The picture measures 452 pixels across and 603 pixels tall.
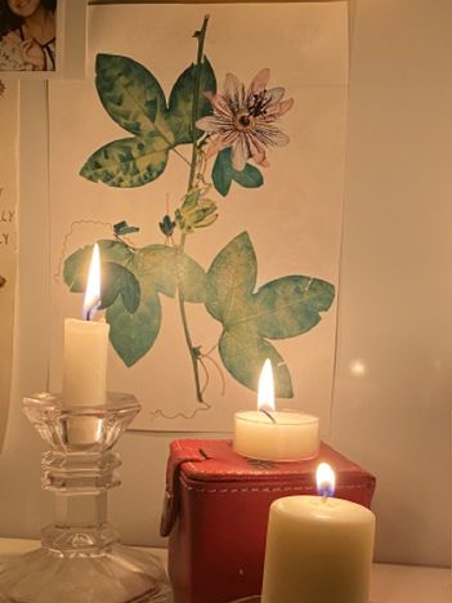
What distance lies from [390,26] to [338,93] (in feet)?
0.20

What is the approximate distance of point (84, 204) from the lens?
77 centimetres

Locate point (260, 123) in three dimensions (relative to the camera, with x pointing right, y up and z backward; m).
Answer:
(0.03, 0.13, -0.74)

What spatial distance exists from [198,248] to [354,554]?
324mm

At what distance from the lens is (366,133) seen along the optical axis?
0.73m

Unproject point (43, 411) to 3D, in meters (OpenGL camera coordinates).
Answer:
(-0.12, -0.07, -0.64)

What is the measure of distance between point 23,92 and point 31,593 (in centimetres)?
38

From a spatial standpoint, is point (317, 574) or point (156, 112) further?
point (156, 112)

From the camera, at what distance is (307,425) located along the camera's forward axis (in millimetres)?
635

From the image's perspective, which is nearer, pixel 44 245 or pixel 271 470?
pixel 271 470

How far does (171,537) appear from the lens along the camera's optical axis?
656mm

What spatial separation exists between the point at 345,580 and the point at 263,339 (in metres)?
0.28

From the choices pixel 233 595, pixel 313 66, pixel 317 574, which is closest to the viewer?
pixel 317 574

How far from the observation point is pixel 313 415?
74cm

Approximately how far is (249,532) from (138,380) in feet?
0.66

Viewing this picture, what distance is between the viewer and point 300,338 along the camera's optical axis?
0.74 meters

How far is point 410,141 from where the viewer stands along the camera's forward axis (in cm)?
73

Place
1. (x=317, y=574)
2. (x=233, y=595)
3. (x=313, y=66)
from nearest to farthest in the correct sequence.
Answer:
1. (x=317, y=574)
2. (x=233, y=595)
3. (x=313, y=66)

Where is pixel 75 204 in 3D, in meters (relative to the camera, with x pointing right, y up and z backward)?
(-0.12, 0.07, -0.77)

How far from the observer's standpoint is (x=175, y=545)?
640 millimetres

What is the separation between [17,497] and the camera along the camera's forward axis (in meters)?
0.79

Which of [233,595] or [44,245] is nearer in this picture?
[233,595]

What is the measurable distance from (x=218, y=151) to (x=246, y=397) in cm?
19
